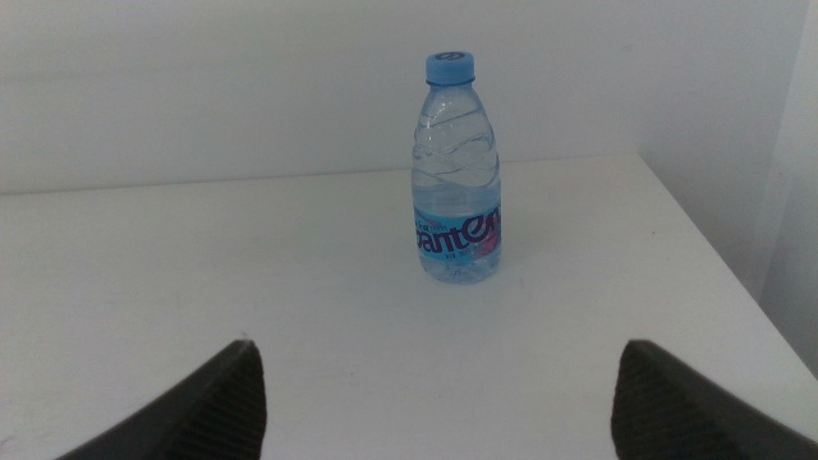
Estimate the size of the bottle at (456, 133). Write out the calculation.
Real size ≈ 16.5 cm
Opposite edges: (456, 51), (456, 283)
Apparent size = 283 - 51 = 232 px
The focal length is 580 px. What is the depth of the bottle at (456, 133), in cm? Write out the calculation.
Depth = focal length * real size / apparent size = 580 * 16.5 / 232 = 41.2 cm
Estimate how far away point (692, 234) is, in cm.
48.3
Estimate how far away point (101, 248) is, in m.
0.536
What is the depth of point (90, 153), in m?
0.652
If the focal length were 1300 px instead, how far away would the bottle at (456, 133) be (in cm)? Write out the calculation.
Depth = focal length * real size / apparent size = 1300 * 16.5 / 232 = 92.5 cm
